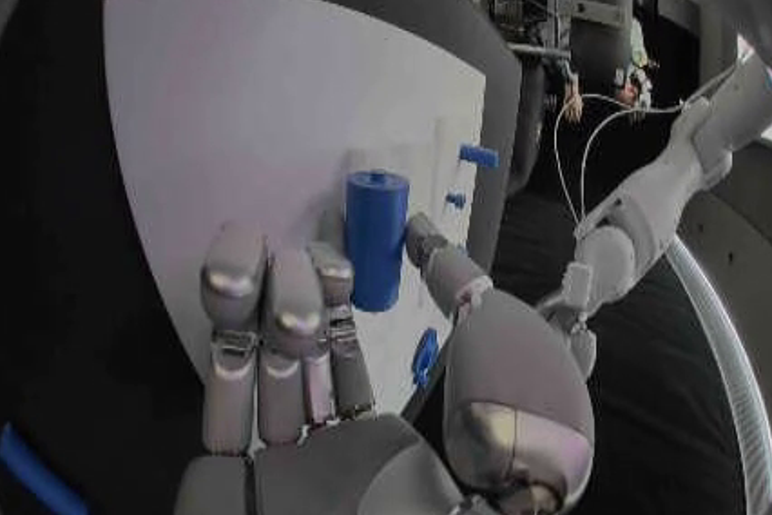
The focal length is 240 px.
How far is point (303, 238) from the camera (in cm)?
12.8
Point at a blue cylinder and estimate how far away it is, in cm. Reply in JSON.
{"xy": [376, 202], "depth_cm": 12.6}
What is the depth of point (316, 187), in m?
0.125
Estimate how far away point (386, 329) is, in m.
0.238
